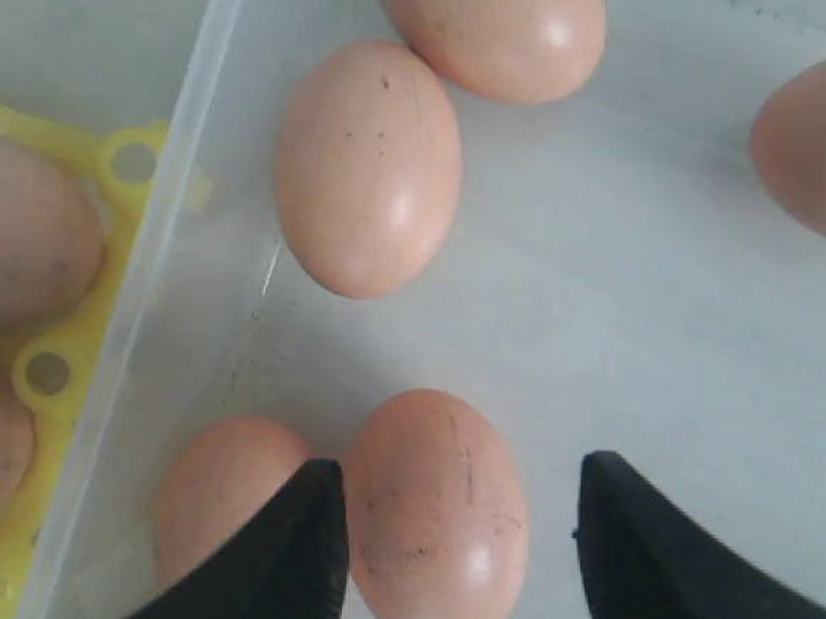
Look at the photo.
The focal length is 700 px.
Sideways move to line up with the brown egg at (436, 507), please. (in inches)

0.2 in to the left.

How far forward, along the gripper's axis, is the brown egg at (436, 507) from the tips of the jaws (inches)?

0.9 in.

